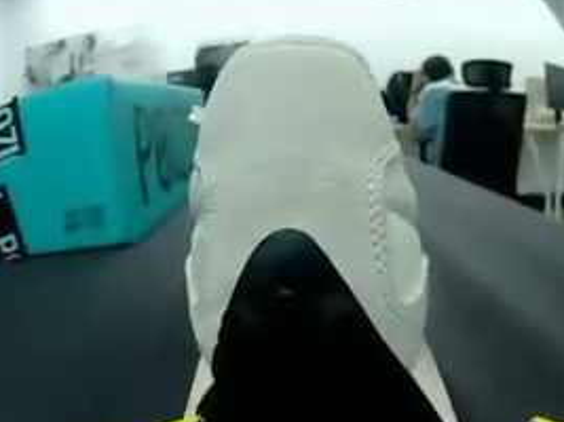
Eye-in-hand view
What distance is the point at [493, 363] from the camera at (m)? 0.161 metres
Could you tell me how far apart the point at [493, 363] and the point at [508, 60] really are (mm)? 3598 millimetres
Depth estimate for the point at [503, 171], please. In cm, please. 213.3 centimetres
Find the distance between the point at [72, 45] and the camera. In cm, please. 317.9 centimetres
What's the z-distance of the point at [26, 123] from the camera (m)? 0.376 metres
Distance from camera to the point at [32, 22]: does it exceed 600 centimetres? no
